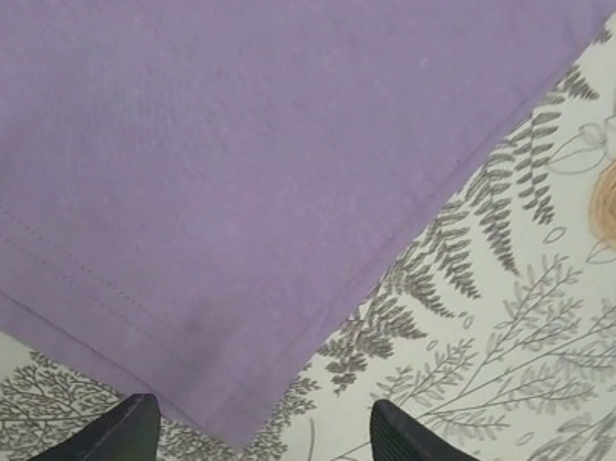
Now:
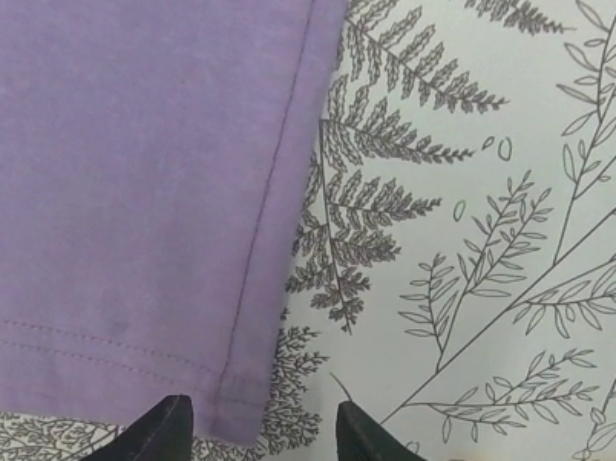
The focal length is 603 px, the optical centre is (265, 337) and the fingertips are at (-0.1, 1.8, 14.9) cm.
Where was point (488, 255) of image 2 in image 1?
[432, 377]
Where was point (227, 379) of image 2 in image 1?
[251, 397]
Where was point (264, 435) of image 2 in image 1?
[243, 449]
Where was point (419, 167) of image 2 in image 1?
[426, 311]
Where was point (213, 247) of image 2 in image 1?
[295, 302]
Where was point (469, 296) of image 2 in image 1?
[411, 398]
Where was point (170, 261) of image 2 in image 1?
[260, 297]
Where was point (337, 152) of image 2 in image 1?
[392, 281]
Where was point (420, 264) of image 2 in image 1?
[397, 367]
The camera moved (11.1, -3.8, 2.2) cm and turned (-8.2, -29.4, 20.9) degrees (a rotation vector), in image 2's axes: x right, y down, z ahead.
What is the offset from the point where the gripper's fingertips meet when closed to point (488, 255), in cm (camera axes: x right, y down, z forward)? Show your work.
Same point in image 1: (432, 377)
Lens distortion: small
Corrected for the turn = (432, 377) rotated by (8.2, 29.4, -20.9) degrees = (848, 132)
Shift in x = 848 − 488 = 360 px
Pixels from centre = 848 − 265 = 583 px
Depth = (focal length × move right − pixels from centre × move ahead) / shift = (603 × 11.1 − 583 × 2.2) / 360 = (6693.3 − 1282.6) / 360 = 5410.7 / 360 = 15.0 cm
Right of the camera = (x − centre x) × depth / focal length = (488 − 265) × 15.0 / 603 = 5.5 cm
Down from the camera = (y − centre y) × depth / focal length = (255 − 337) × 15.0 / 603 = -2.0 cm
Offset = (right, down, depth) − fingertips = (5.5, -2.0, 15.0) − (-0.1, 1.8, 14.9) = (5.6, -3.8, 0.1) cm
Between the fingers? no
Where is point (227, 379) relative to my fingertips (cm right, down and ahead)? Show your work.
Same point in image 1: (251, 397)
Lens distortion: small
Corrected for the turn = (251, 397) rotated by (8.2, 29.4, -20.9) degrees = (589, 252)
Shift in x = 589 − 227 = 362 px
Pixels from centre = 589 − 265 = 324 px
Depth = (focal length × move right − pixels from centre × move ahead) / shift = (603 × 11.1 − 324 × 2.2) / 362 = (6693.3 − 712.8) / 362 = 5980.5 / 362 = 16.5 cm
Right of the camera = (x − centre x) × depth / focal length = (227 − 265) × 16.5 / 603 = -1.0 cm
Down from the camera = (y − centre y) × depth / focal length = (379 − 337) × 16.5 / 603 = 1.1 cm
Offset = (right, down, depth) − fingertips = (-1.0, 1.1, 16.5) − (-0.1, 1.8, 14.9) = (-0.9, -0.7, 1.6) cm
Between the fingers? maybe
